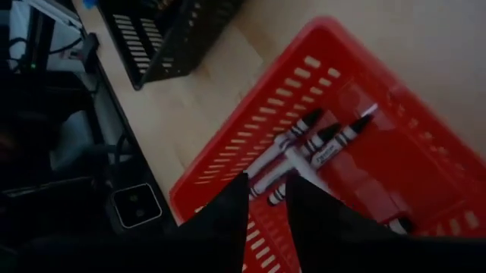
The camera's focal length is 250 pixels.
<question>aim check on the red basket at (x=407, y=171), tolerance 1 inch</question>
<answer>no</answer>
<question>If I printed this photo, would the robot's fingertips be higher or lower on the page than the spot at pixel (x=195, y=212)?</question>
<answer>higher</answer>
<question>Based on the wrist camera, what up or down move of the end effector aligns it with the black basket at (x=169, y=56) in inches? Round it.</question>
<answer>up 2 inches</answer>
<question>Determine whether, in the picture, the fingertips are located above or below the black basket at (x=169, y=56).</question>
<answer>below</answer>
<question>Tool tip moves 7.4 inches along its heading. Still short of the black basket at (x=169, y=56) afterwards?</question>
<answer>no</answer>
